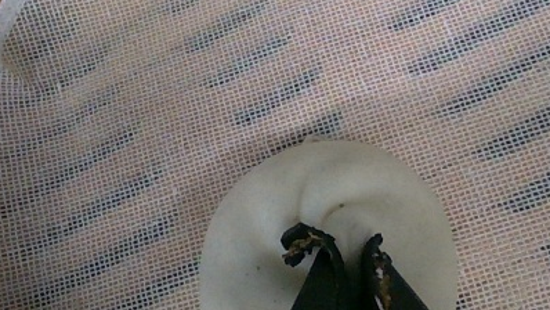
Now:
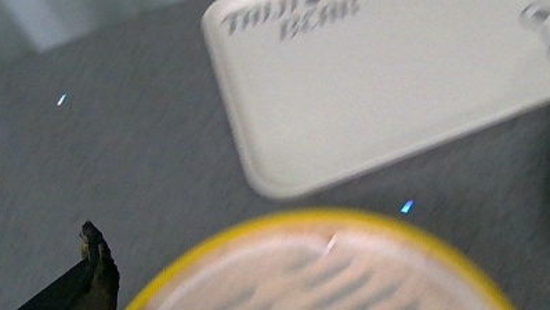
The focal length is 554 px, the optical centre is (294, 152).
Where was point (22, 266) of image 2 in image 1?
out of view
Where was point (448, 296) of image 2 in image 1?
out of view
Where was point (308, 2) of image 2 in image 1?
out of view
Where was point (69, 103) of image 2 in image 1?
out of view
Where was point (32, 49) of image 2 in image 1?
out of view
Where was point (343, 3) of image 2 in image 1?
out of view
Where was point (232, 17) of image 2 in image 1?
out of view
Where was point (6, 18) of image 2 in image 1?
out of view
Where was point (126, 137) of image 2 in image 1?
out of view
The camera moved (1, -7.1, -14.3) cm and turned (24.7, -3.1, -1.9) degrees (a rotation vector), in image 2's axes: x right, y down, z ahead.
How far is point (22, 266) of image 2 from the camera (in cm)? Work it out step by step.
Match in image 1: out of view, so can't triangulate
Depth: about 41.4 cm
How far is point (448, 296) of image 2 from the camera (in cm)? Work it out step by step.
Match in image 1: out of view, so can't triangulate
Depth: about 28.5 cm
